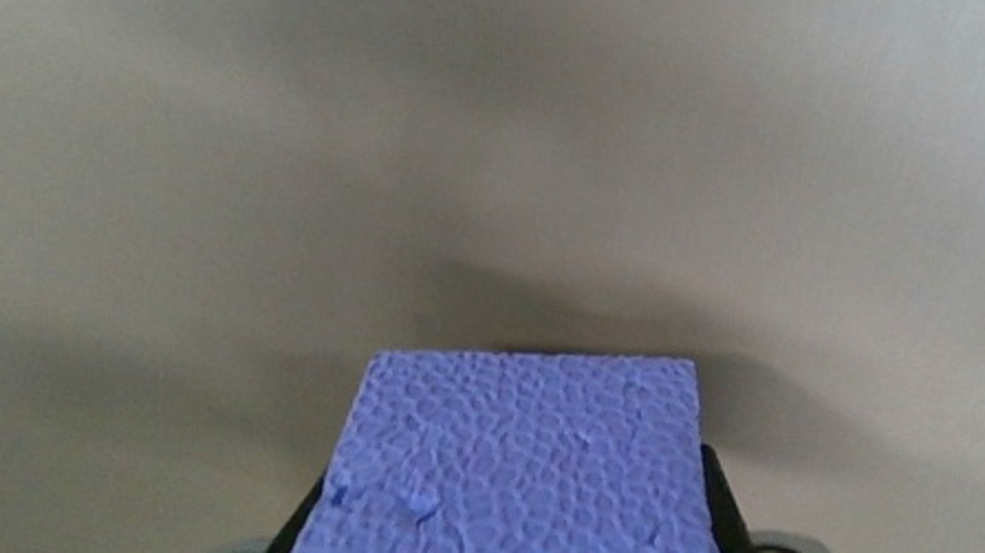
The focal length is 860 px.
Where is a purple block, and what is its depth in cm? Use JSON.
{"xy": [505, 538], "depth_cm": 11.4}
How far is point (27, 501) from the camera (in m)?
0.217
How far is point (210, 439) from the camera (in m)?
0.201
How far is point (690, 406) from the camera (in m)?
0.142
